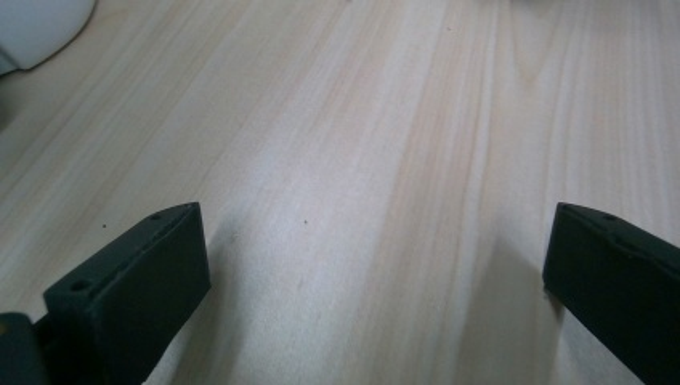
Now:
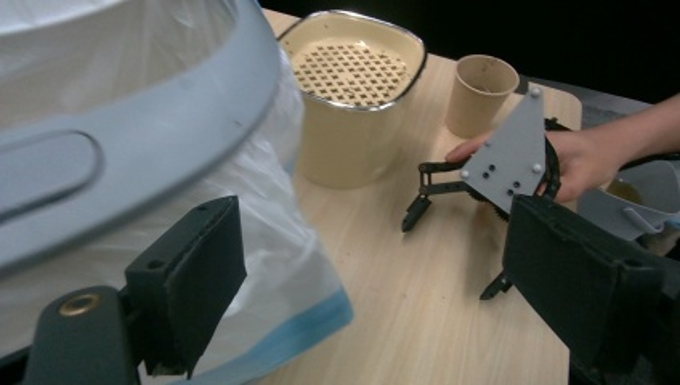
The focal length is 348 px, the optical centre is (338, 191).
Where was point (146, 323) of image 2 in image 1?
on the gripper
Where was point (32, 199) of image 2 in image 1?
out of view
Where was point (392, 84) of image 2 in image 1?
out of view
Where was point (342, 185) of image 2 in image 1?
out of view
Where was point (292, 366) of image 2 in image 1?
[78, 126]
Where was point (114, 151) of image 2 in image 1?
out of view
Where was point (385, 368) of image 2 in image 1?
[306, 114]
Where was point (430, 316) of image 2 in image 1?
[411, 26]
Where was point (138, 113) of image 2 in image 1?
out of view
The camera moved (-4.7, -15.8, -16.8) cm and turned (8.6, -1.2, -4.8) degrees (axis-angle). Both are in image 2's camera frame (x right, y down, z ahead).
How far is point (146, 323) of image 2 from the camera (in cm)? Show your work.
Match in image 1: it moves with the camera, so can't triangulate
Estimated depth ~ 5.8 cm
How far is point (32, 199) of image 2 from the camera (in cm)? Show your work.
Match in image 1: out of view, so can't triangulate
Estimated depth ~ 9.0 cm
